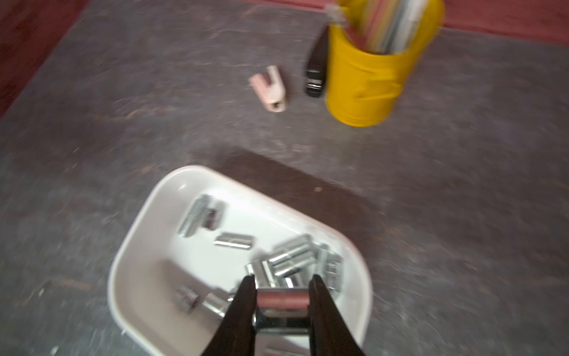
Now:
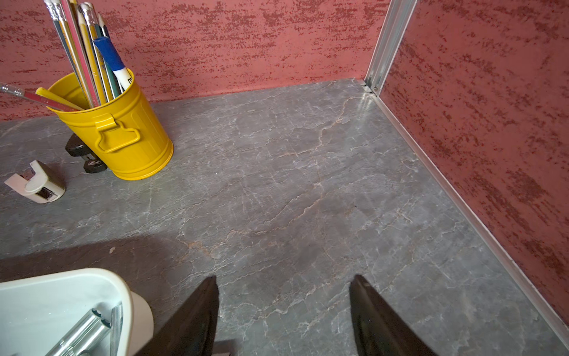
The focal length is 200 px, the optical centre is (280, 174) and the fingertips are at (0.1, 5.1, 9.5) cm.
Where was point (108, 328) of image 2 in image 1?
[314, 261]
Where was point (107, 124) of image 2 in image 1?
[384, 77]
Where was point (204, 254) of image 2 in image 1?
[400, 248]
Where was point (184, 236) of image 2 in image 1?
[384, 217]
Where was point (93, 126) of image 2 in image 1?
[367, 73]
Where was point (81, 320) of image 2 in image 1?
[298, 241]
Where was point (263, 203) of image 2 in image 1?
[488, 233]
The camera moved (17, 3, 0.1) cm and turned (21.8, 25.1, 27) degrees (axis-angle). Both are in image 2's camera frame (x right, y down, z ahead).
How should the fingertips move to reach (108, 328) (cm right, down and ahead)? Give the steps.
Match in image 1: (314, 261)
Lens distortion: small
Corrected for the turn = (314, 261) rotated by (-21.8, -25.1, -27) degrees = (291, 357)
Disparity in x = 291 - 108 = 183 px
Pixels from centre = 291 - 280 = 11 px
Depth = (focal length * move right - pixels from centre * move ahead) / disparity = (200 * 17 - 11 * 0.1) / 183 = (3400 - 1.1) / 183 = 3398.9 / 183 = 18.6 cm
Right of the camera ~ -16.2 cm
Down from the camera ~ 13.5 cm
From the fingertips = (right, down, depth) - fingertips = (-16.2, 13.5, 18.6) - (0.1, 5.1, 9.5) = (-16.3, 8.4, 9.1) cm
Between the fingers? no
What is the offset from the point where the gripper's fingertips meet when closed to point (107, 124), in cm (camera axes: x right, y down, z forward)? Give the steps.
Match in image 1: (384, 77)
Lens distortion: small
Corrected for the turn = (384, 77) rotated by (-21.8, -25.1, -27) degrees = (257, 151)
Disparity in x = 257 - 107 = 150 px
Pixels from centre = 257 - 280 = -23 px
Depth = (focal length * move right - pixels from centre * move ahead) / disparity = (200 * 17 - (-23) * 0.1) / 150 = (3400 - (-2.3)) / 150 = 3402.3 / 150 = 22.7 cm
Right of the camera ~ -19.7 cm
Down from the camera ~ -5.3 cm
From the fingertips = (right, down, depth) - fingertips = (-19.7, -5.3, 22.7) - (0.1, 5.1, 9.5) = (-19.8, -10.4, 13.2) cm
Between the fingers? no
